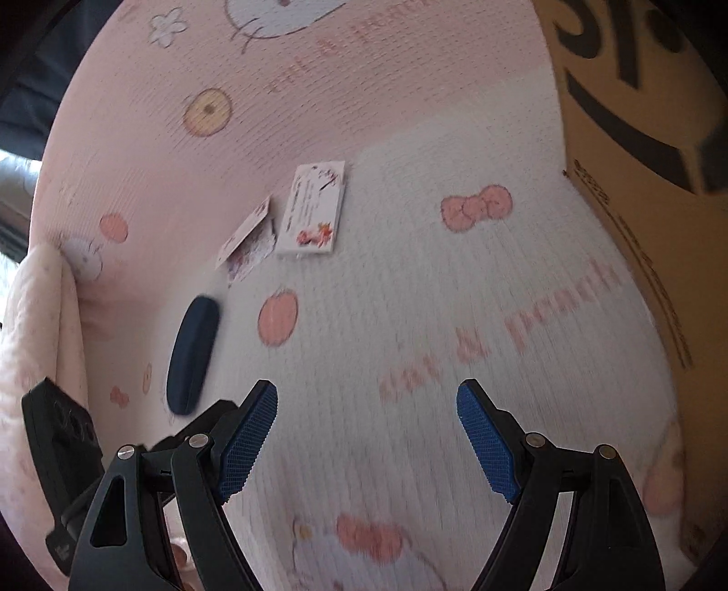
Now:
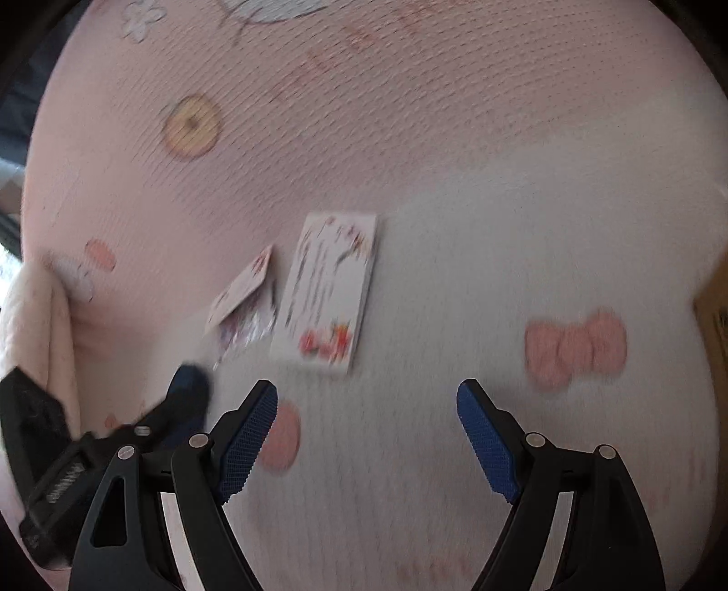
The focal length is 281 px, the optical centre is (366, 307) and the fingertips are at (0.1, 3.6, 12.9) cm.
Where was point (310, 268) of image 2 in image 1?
[302, 196]
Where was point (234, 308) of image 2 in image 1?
[240, 242]
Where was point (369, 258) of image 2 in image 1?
[341, 185]
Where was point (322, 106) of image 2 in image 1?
[305, 94]
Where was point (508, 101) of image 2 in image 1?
[431, 80]
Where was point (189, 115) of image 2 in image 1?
[206, 103]
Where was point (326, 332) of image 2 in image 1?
[315, 230]
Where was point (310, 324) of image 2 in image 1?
[304, 227]
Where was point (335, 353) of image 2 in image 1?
[321, 240]
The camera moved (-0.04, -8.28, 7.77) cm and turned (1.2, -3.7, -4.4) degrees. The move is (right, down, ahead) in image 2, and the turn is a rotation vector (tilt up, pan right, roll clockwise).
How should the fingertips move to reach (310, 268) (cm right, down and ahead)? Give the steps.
In image 1: (302, 196)
Lens distortion: too large to triangulate
Estimated depth ≈ 18.7 cm
Right of the camera = (x - centre x) * depth / focal length = (310 - 366) * 18.7 / 281 = -3.7 cm
Down from the camera = (y - centre y) * depth / focal length = (268 - 307) * 18.7 / 281 = -2.6 cm
From the fingertips = (right, down, depth) - fingertips = (-3.7, -2.6, 18.7) - (0.1, 3.6, 12.9) = (-3.8, -6.2, 5.8) cm
Between the fingers? no
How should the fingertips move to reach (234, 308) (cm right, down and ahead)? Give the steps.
In image 1: (240, 242)
Lens distortion: too large to triangulate
Estimated depth ≈ 23.7 cm
Right of the camera ≈ -12.2 cm
Down from the camera ≈ 0.1 cm
From the fingertips = (right, down, depth) - fingertips = (-12.2, 0.1, 23.7) - (0.1, 3.6, 12.9) = (-12.3, -3.5, 10.8) cm
Between the fingers? no
